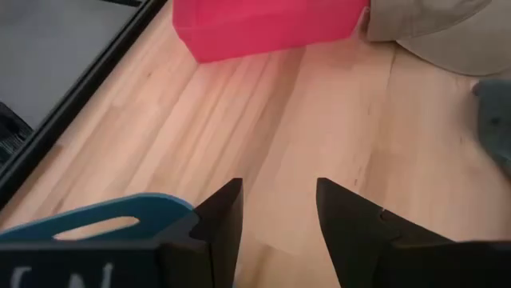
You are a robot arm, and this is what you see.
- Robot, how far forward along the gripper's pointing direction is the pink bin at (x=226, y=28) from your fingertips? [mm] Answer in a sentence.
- Ignoring sideways offset, the pink bin at (x=226, y=28) is ahead of the fingertips along the approach axis by 267 mm.
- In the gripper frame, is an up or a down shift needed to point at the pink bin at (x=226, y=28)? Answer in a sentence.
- For pointing at the pink bin at (x=226, y=28), the required vertical shift in the end effector's frame is up.
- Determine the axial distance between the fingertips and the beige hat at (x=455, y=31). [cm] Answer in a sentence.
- Moving straight along its axis, the tool tip reaches the level of the beige hat at (x=455, y=31) after 26.2 cm.
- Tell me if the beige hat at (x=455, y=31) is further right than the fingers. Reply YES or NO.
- YES
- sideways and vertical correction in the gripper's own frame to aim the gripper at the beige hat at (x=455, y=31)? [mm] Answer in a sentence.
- The in-plane displacement from the gripper axis to the beige hat at (x=455, y=31) amounts to 242 mm to the right and 82 mm up.
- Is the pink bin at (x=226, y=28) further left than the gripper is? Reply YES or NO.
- YES
